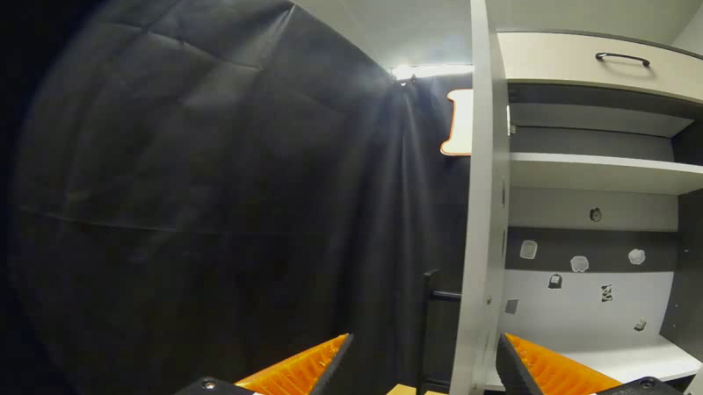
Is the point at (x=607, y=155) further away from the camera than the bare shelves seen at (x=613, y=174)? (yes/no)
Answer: Yes.
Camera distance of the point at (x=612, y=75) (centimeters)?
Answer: About 29.1 centimeters from the camera.
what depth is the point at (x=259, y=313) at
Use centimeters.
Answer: The camera is 57.2 centimeters from the point at (x=259, y=313).
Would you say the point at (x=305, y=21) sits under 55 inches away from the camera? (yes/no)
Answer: Yes.
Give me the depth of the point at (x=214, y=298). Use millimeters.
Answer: Looks like 477 millimeters.
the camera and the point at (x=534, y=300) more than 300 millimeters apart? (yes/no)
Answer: Yes.
